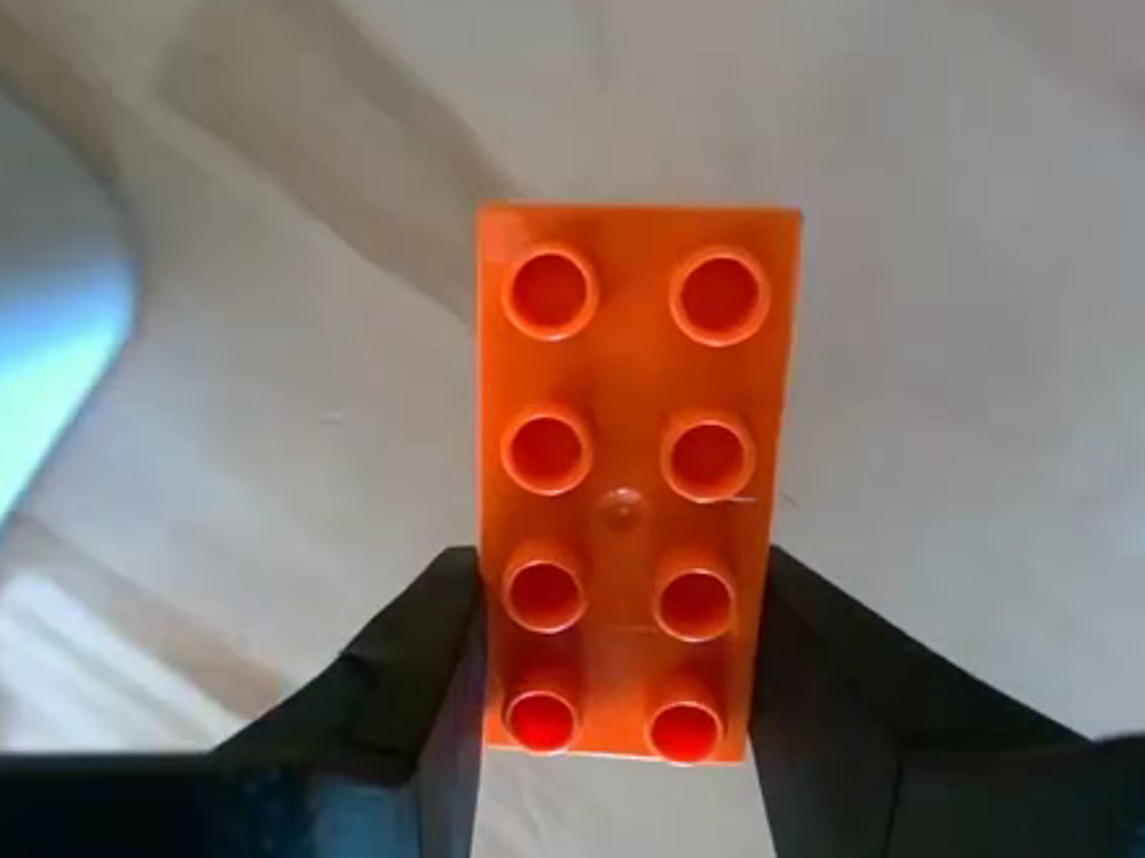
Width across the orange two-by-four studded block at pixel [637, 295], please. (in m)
approx. 0.030 m
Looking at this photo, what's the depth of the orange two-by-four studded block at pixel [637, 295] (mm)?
approx. 81 mm
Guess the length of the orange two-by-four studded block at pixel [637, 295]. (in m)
approx. 0.059 m
